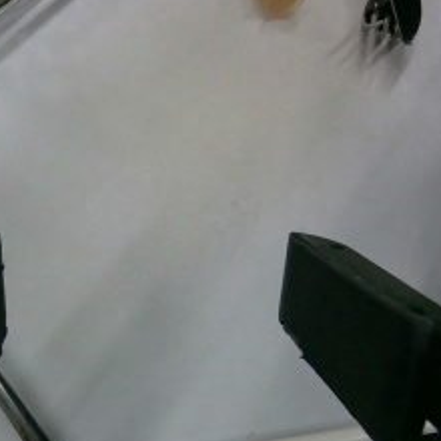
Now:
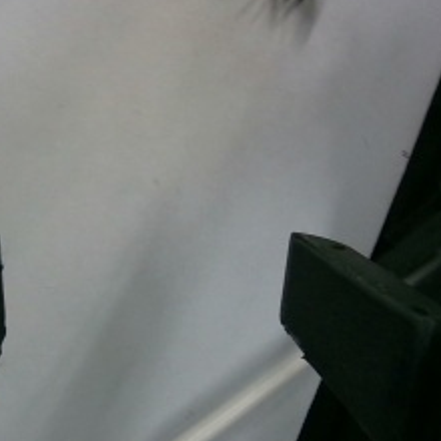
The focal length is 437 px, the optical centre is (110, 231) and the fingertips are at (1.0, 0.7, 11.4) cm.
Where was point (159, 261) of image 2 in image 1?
[230, 279]
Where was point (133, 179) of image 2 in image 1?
[212, 199]
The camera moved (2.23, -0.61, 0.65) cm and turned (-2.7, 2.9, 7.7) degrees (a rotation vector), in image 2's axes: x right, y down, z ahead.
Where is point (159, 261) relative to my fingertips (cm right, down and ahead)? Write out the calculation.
Same point in image 1: (230, 279)
Lens distortion: small
Without the rotation = (230, 279) rotated by (2.7, -2.9, -7.7) degrees = (210, 243)
Parallax in x = 210 - 159 = 51 px
Pixels from centre = 210 - 110 = 100 px
Depth = (focal length * move right - pixels from centre * move ahead) / parallax = (437 * 2.23 - 100 * 0.65) / 51 = (974.51 - 65) / 51 = 909.51 / 51 = 17.8 cm
Right of the camera = (x - centre x) * depth / focal length = (159 - 110) * 17.8 / 437 = 2.0 cm
Down from the camera = (y - centre y) * depth / focal length = (261 - 231) * 17.8 / 437 = 1.2 cm
Offset = (right, down, depth) - fingertips = (2.0, 1.2, 17.8) - (1.0, 0.7, 11.4) = (1.0, 0.5, 6.4) cm
If I closed now, would that point be between the fingertips? no
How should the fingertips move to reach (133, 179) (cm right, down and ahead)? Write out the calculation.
Same point in image 1: (212, 199)
Lens distortion: small
Without the rotation = (212, 199) rotated by (2.7, -2.9, -7.7) degrees = (183, 167)
Parallax in x = 183 - 133 = 50 px
Pixels from centre = 183 - 110 = 73 px
Depth = (focal length * move right - pixels from centre * move ahead) / parallax = (437 * 2.23 - 73 * 0.65) / 50 = (974.51 - 47.45) / 50 = 927.06 / 50 = 18.5 cm
Right of the camera = (x - centre x) * depth / focal length = (133 - 110) * 18.5 / 437 = 1.0 cm
Down from the camera = (y - centre y) * depth / focal length = (179 - 231) * 18.5 / 437 = -2.2 cm
Offset = (right, down, depth) - fingertips = (1.0, -2.2, 18.5) - (1.0, 0.7, 11.4) = (0.0, -2.9, 7.1) cm
If I closed now, would that point be between the fingertips? no
